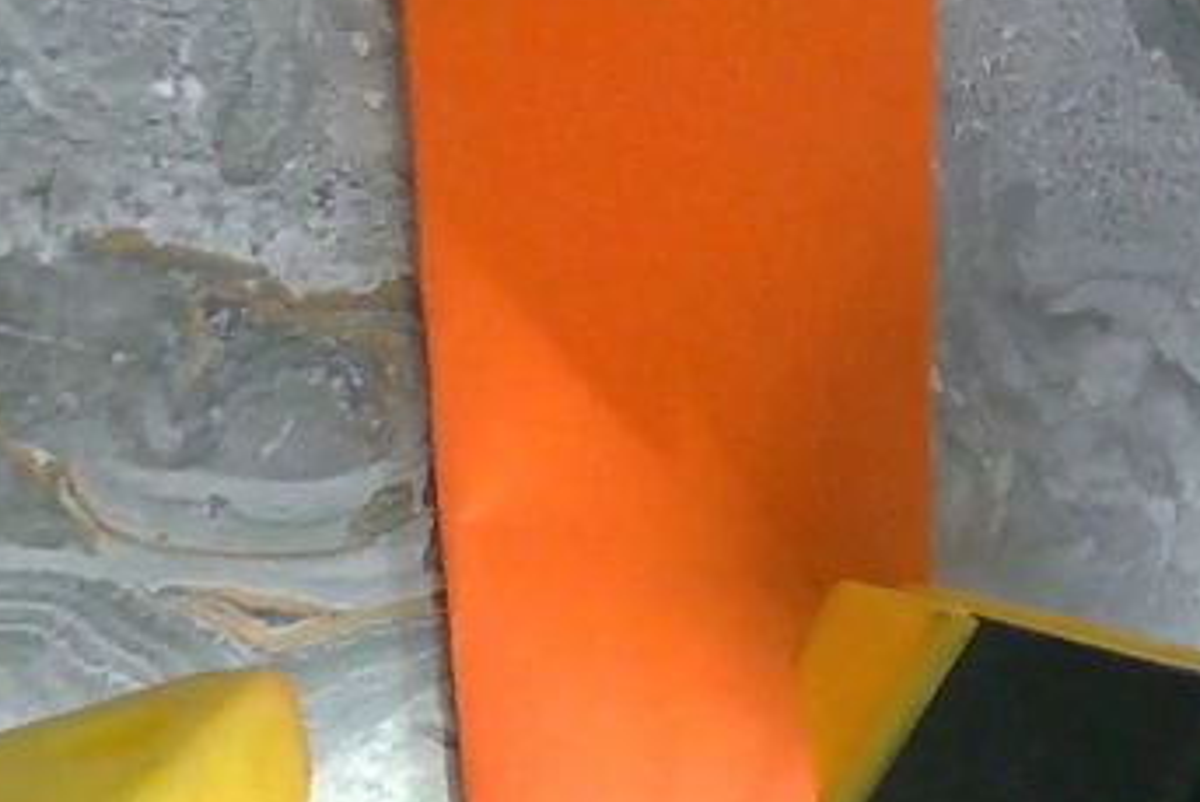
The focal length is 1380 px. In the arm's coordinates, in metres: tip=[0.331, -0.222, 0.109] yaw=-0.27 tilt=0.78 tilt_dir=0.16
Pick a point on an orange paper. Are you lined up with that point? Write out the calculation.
Orange paper: pixel (659, 85)
Going straight down, the gripper lands at: (234, 436)
Error right in the picture ≈ 0.063 m
Error up in the picture ≈ 0.040 m
Picture right, in the arm's axes = (cos(yaw), sin(yaw)) = (cos(-0.27), sin(-0.27)) = (0.964, -0.267)
Picture up, in the arm's axes = (-sin(yaw), cos(yaw)) = (0.267, 0.964)
Move = error right * picture right + error up * picture up = 0.063 * (0.964, -0.267) + 0.040 * (0.267, 0.964) = (0.071, 0.022) m
Goal = tip + move = (0.331, -0.222) + (0.071, 0.022) = (0.402, -0.200) m
Length of the move = sqrt(0.071^2 + 0.022^2) = 0.074 m
Lined up (within 0.02 m)? 0.074 >= 0.02, so no
